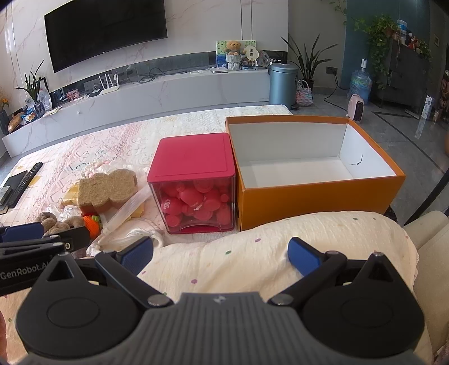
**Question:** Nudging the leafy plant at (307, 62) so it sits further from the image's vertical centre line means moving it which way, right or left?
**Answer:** right

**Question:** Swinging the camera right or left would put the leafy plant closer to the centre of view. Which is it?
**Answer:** right

